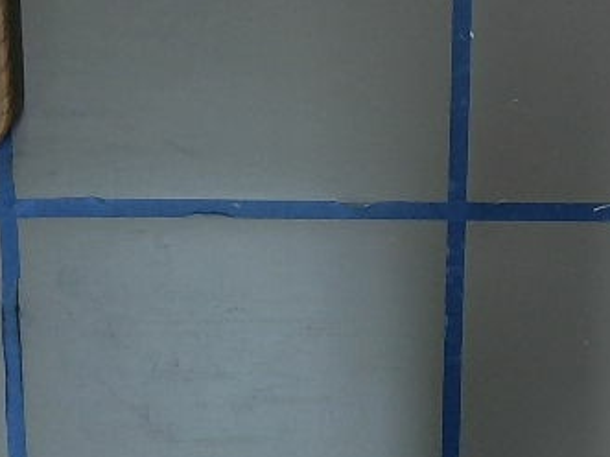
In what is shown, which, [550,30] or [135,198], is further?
[135,198]

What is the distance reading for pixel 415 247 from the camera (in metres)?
0.455

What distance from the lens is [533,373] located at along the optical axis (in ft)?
1.501

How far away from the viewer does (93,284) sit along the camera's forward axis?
473mm

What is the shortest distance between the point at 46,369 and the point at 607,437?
1.023 ft

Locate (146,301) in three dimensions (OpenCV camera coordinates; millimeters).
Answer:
(-86, 40, 472)

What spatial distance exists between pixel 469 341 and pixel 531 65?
151 mm

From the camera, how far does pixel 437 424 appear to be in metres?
0.465

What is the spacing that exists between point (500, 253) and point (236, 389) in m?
0.163

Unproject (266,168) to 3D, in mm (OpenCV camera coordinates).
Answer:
(-20, -32, 458)

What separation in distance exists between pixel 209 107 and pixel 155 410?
169mm

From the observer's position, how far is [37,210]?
471mm

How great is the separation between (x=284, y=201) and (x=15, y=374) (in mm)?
178

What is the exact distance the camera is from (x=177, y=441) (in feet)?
1.573

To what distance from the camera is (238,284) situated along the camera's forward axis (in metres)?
0.466

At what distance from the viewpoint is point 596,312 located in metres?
0.451

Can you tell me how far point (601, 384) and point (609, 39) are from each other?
185mm

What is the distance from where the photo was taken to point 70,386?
481 millimetres

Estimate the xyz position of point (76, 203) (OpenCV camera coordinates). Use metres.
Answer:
(-0.122, -0.013, 0.469)
